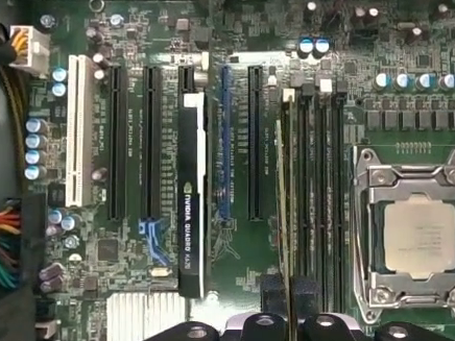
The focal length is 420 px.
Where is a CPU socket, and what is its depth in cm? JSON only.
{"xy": [418, 257], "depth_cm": 23.9}
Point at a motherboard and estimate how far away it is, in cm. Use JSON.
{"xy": [297, 134], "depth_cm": 24.6}
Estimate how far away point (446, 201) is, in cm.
24.4
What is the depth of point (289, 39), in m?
0.252
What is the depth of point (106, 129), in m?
0.244
